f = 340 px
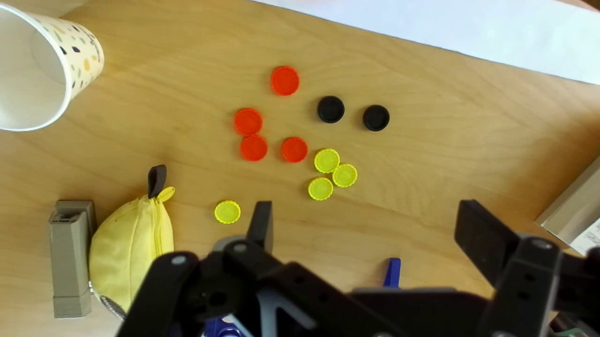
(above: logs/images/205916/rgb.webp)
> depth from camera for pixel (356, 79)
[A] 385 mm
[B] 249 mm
[A] 385 mm
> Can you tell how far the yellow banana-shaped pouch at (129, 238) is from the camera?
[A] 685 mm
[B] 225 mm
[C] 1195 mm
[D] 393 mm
[D] 393 mm
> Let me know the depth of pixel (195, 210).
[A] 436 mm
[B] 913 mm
[A] 436 mm
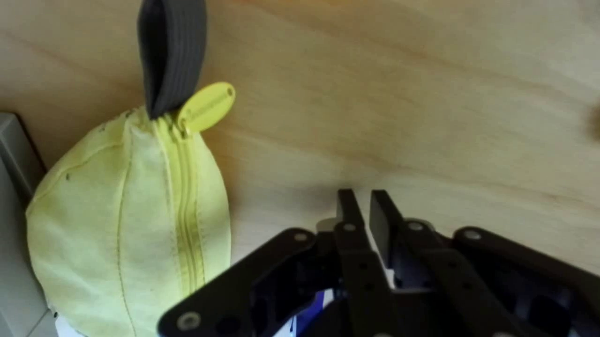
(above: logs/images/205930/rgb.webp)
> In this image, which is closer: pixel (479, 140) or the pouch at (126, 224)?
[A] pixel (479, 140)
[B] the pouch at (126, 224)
[B] the pouch at (126, 224)
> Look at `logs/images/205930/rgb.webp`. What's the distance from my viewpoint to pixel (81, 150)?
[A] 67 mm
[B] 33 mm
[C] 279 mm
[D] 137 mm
[D] 137 mm
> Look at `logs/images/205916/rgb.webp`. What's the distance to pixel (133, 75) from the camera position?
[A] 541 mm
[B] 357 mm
[B] 357 mm
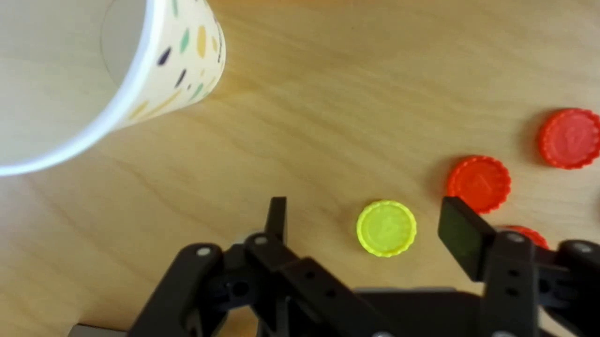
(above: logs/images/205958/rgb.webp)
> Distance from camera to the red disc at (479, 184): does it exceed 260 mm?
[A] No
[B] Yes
[A] No
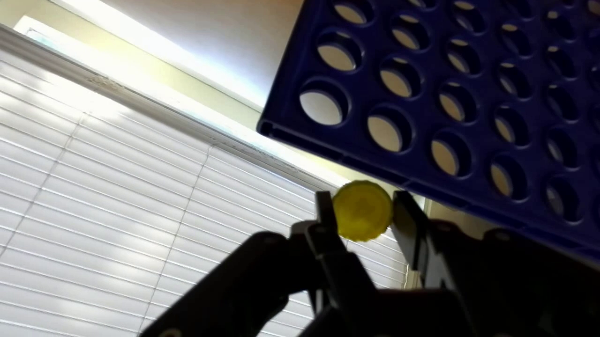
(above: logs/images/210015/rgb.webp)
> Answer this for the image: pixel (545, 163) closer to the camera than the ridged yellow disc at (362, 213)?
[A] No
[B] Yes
[A] No
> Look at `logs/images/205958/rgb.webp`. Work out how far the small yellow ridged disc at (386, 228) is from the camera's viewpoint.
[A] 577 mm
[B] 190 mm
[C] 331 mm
[B] 190 mm
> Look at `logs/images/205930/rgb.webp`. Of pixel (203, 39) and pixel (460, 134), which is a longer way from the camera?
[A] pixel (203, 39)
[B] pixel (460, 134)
[B] pixel (460, 134)
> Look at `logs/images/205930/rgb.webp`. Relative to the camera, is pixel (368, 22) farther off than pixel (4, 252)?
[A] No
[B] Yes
[A] No
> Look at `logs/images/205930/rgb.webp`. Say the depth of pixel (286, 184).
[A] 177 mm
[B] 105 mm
[A] 177 mm
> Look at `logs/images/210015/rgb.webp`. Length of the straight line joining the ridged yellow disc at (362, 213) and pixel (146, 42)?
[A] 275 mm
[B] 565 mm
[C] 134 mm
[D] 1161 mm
[B] 565 mm
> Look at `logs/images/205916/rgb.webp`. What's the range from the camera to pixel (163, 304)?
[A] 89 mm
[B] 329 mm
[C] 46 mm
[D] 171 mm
[A] 89 mm
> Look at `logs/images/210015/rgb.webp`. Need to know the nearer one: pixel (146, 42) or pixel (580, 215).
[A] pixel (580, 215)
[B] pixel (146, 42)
[A] pixel (580, 215)
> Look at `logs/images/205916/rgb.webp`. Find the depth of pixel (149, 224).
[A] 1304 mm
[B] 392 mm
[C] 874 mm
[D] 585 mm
[B] 392 mm
